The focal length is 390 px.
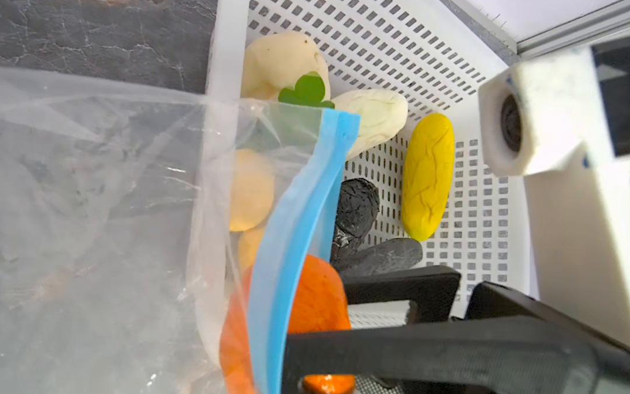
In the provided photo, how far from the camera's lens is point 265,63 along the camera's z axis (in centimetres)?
27.0

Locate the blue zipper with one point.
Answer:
[296,231]

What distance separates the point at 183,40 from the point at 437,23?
0.663 ft

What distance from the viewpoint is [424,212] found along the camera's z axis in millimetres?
421

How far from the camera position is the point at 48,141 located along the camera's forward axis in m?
0.225

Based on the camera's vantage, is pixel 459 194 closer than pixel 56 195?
No

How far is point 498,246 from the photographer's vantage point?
420 millimetres

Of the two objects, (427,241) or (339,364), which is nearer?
(339,364)

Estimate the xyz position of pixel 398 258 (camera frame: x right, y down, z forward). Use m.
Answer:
(0.075, 0.055, 0.377)

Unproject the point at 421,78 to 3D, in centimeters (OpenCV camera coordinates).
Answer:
(9.9, -10.3, 40.6)

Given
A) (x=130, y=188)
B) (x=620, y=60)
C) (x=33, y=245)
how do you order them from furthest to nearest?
(x=130, y=188)
(x=33, y=245)
(x=620, y=60)

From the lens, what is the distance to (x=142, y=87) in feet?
0.887

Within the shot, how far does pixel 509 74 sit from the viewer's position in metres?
0.133

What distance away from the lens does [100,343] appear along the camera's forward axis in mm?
229

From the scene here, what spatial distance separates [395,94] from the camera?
1.283 feet

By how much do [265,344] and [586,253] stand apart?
0.333ft

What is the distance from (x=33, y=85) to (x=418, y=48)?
298mm

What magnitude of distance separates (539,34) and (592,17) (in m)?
0.071
